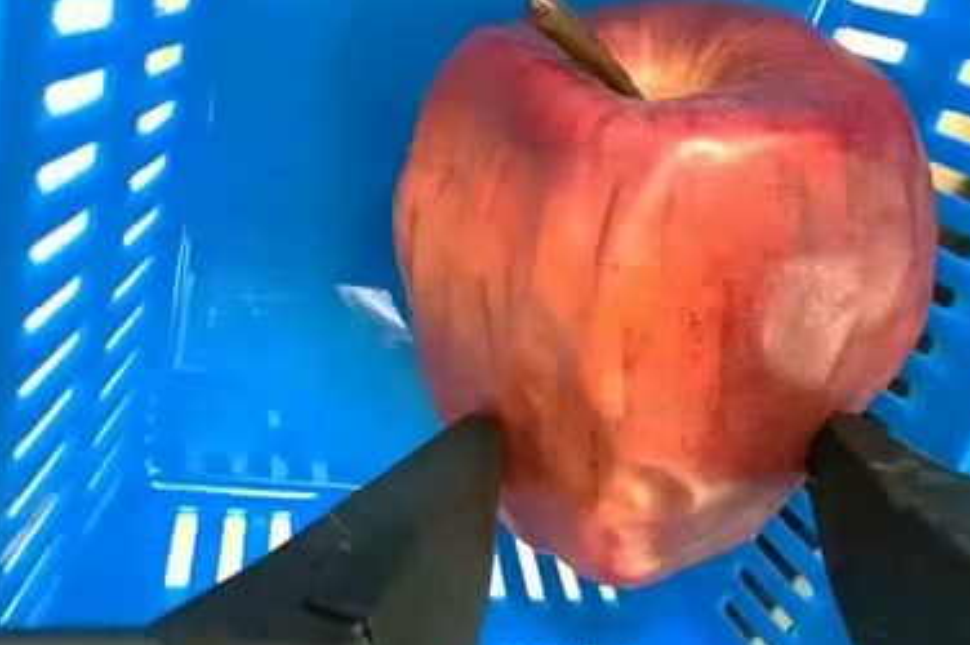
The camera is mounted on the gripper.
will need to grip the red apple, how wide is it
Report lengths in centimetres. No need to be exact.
7 cm.
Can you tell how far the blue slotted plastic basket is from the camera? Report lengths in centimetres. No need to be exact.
13 cm.
